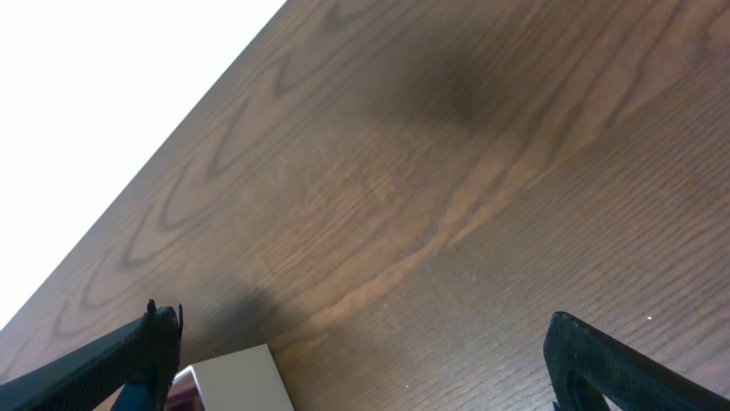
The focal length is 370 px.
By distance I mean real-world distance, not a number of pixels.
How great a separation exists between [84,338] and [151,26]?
450 millimetres

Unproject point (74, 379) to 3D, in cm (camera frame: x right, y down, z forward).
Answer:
(-5.1, 3.1, 6.5)

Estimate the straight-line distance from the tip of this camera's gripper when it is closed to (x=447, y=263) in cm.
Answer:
22.3

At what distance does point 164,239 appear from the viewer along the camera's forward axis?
18.94 inches

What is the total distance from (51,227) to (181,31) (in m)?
0.359

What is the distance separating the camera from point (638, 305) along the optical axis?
0.241 m

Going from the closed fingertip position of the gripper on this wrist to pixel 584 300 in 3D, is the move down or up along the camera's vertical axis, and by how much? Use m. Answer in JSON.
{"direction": "down", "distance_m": 0.033}

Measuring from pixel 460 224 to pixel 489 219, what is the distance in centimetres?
2.4

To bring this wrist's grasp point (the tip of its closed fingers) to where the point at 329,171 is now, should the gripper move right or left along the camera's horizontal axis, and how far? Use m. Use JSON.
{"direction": "left", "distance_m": 0.033}

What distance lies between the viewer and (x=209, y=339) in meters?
0.418

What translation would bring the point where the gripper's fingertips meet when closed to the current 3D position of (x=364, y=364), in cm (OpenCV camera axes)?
(0.3, 10.7, 23.1)

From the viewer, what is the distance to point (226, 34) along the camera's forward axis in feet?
1.422

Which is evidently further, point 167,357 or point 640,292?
point 640,292

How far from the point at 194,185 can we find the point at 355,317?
27.6 centimetres

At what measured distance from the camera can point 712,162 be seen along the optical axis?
234 mm

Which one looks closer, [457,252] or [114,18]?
[457,252]

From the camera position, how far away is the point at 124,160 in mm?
500

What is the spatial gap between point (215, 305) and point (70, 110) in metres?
0.270

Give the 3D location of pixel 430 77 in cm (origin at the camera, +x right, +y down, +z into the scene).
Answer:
(6.3, -11.5, 33.6)

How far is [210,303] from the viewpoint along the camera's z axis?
0.425 m

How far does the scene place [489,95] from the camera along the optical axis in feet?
1.011

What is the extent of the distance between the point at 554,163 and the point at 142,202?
0.512 metres

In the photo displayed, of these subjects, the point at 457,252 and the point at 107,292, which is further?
the point at 107,292

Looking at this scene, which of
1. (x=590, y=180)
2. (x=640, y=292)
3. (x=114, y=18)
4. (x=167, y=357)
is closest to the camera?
(x=167, y=357)

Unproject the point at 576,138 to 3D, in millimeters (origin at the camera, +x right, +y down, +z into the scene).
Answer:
(160, -48, 273)

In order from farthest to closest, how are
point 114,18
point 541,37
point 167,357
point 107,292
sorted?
point 107,292
point 114,18
point 541,37
point 167,357

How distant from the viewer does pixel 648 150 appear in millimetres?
251
